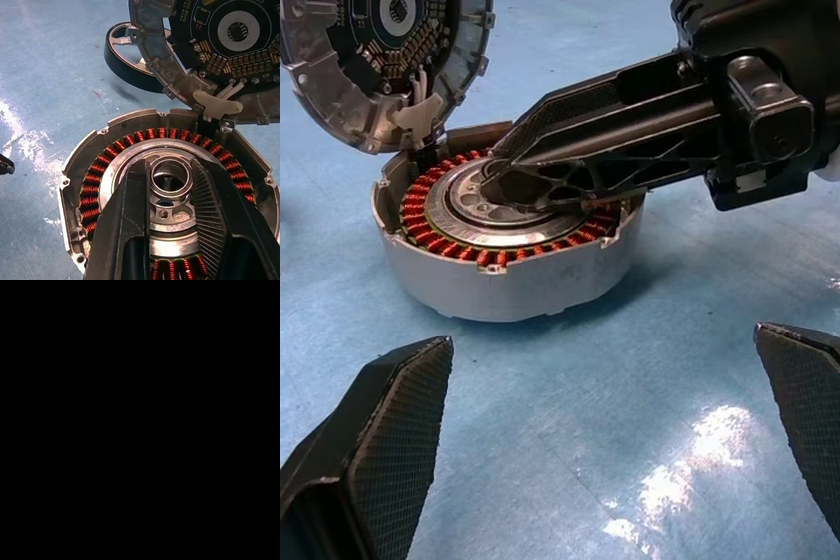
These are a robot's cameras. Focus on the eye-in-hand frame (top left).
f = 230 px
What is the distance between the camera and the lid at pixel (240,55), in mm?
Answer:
100 mm
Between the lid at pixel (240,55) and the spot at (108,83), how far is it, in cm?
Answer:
14 cm
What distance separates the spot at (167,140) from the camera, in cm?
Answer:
13 cm
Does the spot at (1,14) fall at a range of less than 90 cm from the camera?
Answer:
yep
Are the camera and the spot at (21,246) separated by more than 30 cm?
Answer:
nope
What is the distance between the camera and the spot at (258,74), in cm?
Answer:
10 cm
